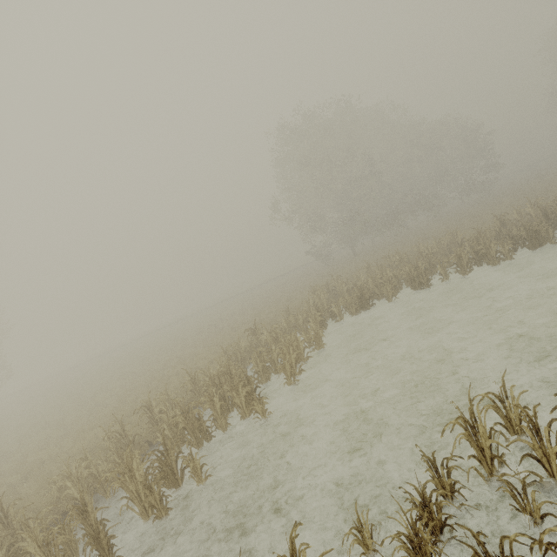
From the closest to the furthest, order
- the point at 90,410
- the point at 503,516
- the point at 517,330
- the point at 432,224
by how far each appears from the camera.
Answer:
the point at 503,516 < the point at 517,330 < the point at 90,410 < the point at 432,224

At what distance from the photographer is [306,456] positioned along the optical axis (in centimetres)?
756

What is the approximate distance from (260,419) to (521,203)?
28.2 meters

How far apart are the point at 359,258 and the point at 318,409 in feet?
78.1

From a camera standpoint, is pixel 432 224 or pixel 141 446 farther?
pixel 432 224

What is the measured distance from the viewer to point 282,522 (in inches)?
236

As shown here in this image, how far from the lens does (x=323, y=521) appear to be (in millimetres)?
5711

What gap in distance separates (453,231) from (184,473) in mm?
19179

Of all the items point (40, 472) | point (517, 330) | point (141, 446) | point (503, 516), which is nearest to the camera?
point (503, 516)

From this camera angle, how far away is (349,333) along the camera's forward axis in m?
14.4

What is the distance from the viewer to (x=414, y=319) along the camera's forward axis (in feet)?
42.7

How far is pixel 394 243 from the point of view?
1177 inches

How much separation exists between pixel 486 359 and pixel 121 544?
11.0 metres

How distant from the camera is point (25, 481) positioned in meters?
12.2

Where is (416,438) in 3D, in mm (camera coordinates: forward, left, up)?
(6727, -3332, -3857)

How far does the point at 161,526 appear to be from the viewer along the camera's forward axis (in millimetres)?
6930

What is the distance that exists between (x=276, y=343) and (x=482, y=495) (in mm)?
9328

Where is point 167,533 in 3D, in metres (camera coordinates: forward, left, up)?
(6.68, 2.66, -6.12)

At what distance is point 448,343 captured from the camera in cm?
1002

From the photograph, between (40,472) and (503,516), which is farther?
(40,472)

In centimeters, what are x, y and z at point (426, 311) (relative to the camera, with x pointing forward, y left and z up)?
(1334, -711, -156)
